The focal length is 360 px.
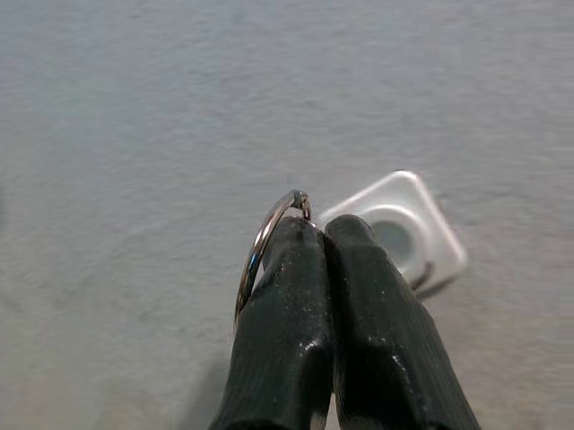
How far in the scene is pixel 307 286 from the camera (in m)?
0.065

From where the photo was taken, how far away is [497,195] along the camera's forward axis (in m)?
0.109

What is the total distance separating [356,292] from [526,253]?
0.073 meters

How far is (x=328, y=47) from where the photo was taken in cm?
12.2

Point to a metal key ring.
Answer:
[261, 246]

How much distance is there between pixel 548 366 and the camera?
110mm

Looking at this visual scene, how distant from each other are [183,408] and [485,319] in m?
0.137

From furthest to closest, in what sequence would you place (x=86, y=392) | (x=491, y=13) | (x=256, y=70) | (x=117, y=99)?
(x=86, y=392) → (x=117, y=99) → (x=256, y=70) → (x=491, y=13)

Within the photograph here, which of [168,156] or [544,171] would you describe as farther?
[168,156]

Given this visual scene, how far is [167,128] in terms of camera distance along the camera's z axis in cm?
15.1

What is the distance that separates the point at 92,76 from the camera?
0.160 m

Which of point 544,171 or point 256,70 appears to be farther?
point 256,70

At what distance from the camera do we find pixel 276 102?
5.20 inches

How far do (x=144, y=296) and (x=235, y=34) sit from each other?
120 millimetres

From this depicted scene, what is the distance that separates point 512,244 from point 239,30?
0.383 ft

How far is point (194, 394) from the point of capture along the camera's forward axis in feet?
0.546

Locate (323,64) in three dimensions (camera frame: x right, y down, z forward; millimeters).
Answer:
(13, -50, 124)

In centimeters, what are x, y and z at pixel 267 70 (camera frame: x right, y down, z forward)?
(-0.7, -5.0, 13.1)
